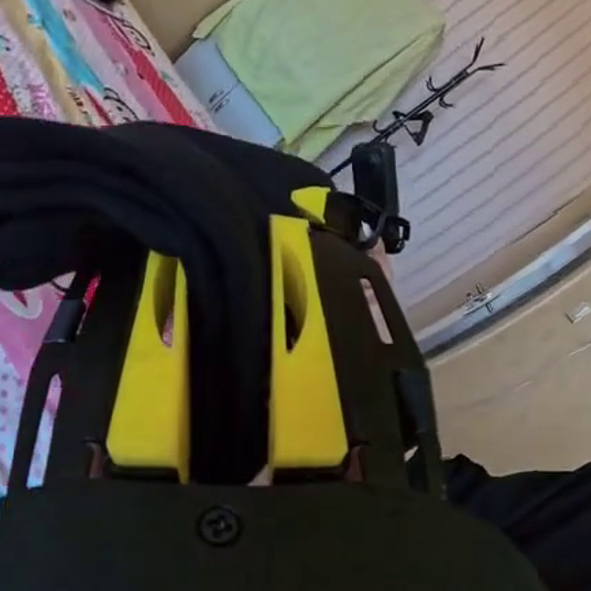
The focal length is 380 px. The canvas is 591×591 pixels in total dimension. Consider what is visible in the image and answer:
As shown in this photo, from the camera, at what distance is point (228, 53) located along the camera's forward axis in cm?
202.5

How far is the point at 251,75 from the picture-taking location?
2.048m

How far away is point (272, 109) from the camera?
2.092 metres

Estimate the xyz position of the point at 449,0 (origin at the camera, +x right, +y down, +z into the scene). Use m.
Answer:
(1.026, -1.733, 1.829)

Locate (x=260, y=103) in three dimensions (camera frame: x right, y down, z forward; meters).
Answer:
(-0.192, -1.135, 2.094)

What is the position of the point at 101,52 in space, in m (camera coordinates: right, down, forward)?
(-0.598, -0.748, 0.941)

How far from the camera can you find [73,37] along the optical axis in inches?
33.35

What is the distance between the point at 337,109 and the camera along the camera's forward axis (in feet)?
6.786

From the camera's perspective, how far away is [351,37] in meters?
1.874

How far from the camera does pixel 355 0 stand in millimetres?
1791

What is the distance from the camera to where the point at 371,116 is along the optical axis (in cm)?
211.9

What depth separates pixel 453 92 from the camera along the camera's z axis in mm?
2051

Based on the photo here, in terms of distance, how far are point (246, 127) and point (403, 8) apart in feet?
3.903
